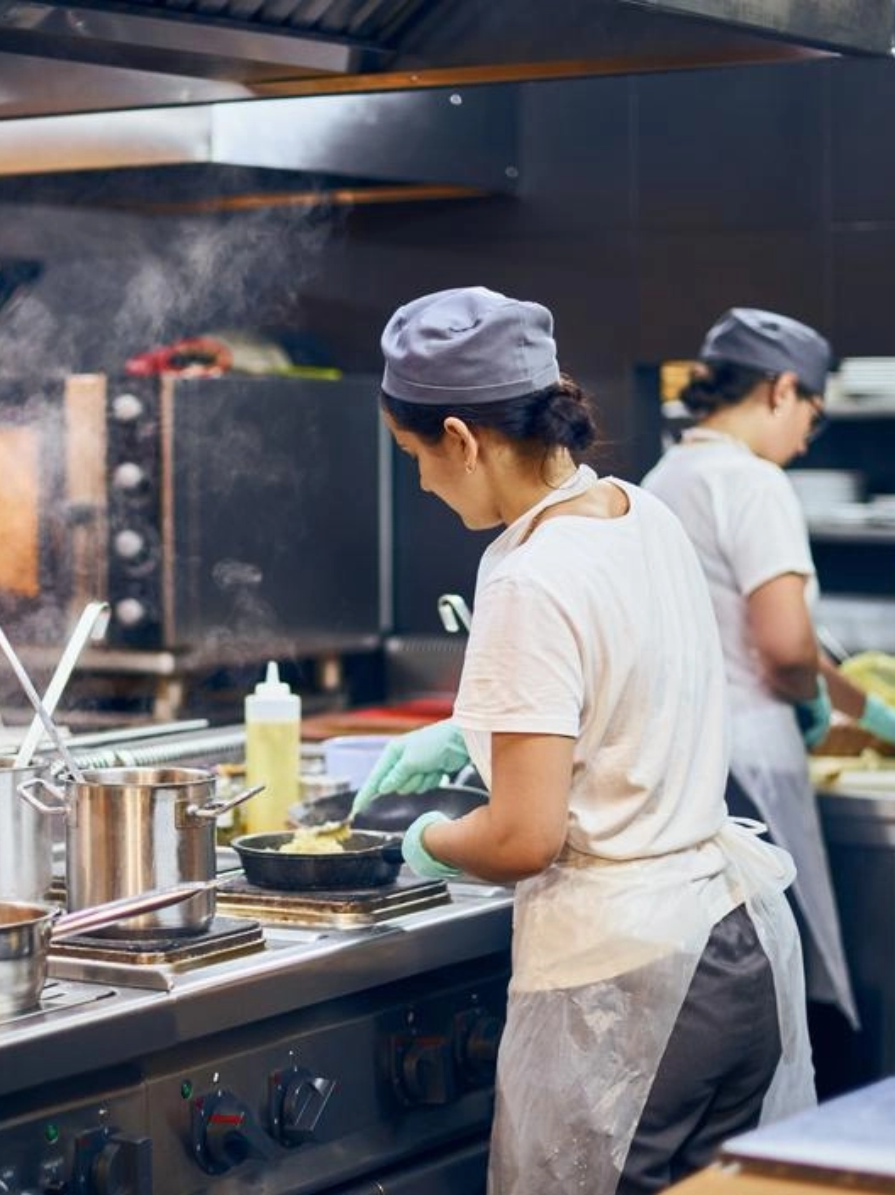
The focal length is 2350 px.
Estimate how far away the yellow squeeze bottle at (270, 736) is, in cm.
365.8
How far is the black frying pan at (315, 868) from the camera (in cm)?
319.9
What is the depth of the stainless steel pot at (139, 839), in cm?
297.3
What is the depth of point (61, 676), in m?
3.28
